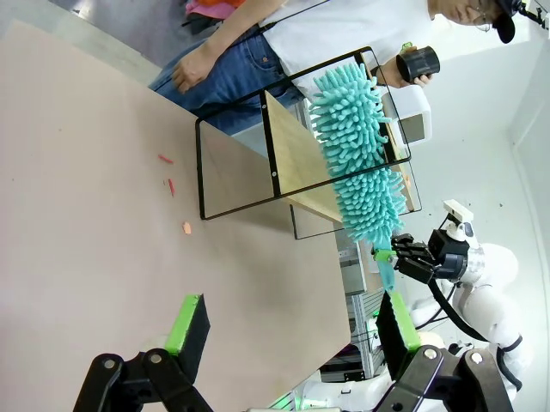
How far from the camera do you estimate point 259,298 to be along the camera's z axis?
650mm

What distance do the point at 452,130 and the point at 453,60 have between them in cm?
120.4

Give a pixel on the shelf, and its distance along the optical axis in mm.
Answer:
(296, 159), 574 mm

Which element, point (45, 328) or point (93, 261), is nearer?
point (45, 328)

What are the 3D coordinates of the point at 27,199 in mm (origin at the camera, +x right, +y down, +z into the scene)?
(-292, -26, 271)

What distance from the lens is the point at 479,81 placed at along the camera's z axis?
2.350 meters

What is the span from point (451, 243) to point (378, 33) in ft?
1.696

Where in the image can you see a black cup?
[418, 63]

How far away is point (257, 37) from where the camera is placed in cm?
66.1

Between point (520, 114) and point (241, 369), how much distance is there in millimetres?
4024

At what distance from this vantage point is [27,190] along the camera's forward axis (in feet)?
0.896

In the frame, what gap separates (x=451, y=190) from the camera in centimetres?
336.6

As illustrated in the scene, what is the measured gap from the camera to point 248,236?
2.236ft

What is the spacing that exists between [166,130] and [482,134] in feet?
12.912

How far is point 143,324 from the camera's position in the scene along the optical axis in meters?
0.379

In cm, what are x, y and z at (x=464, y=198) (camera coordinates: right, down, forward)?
(219.8, -28.3, 327.7)

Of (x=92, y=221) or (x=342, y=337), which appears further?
(x=342, y=337)

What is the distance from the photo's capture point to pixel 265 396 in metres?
0.561

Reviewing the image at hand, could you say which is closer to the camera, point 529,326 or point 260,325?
point 260,325
